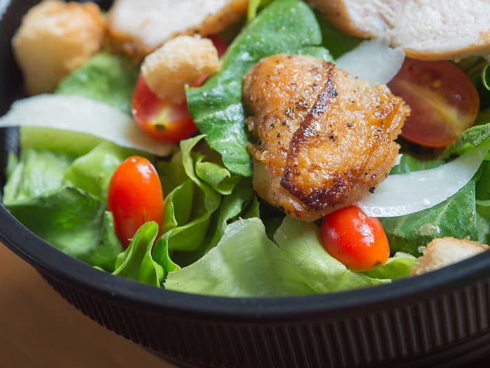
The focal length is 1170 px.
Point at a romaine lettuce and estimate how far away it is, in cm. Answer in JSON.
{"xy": [268, 264], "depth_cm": 30.2}
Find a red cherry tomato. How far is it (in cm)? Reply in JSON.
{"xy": [166, 111], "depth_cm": 34.2}
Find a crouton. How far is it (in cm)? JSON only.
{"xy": [56, 41], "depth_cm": 37.9}
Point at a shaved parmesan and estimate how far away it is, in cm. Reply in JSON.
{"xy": [81, 121], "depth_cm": 35.7}
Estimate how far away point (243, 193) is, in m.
0.319
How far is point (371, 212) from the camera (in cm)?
30.6
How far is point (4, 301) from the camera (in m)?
0.373
